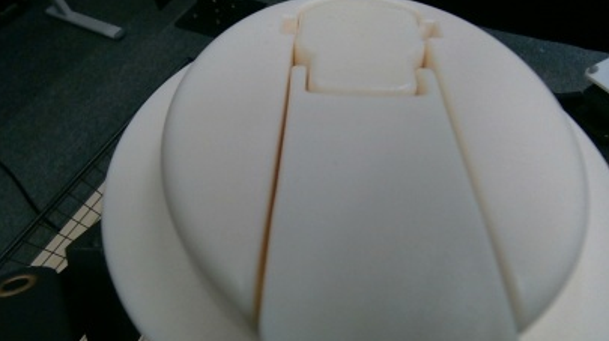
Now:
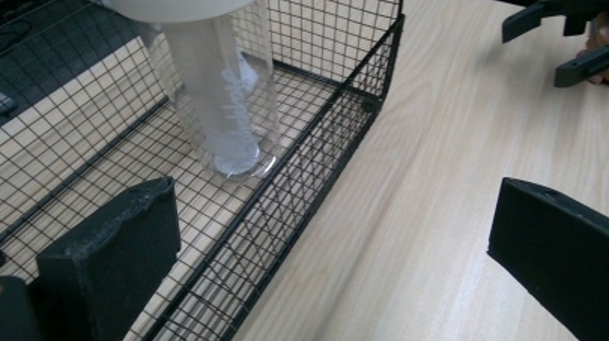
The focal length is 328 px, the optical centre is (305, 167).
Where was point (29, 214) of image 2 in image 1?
out of view
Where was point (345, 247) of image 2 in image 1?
out of view
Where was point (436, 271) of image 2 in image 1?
out of view
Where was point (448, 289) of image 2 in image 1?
out of view
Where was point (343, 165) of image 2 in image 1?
hidden
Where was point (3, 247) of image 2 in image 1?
out of view
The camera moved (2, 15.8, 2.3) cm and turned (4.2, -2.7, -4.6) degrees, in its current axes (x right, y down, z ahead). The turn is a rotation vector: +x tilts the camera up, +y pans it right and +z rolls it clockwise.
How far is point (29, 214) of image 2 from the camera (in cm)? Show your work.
Match in image 1: out of view, so can't triangulate
Depth by eye: about 28.0 cm
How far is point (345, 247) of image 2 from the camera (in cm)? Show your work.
Match in image 1: out of view, so can't triangulate
Depth by eye: about 25.6 cm
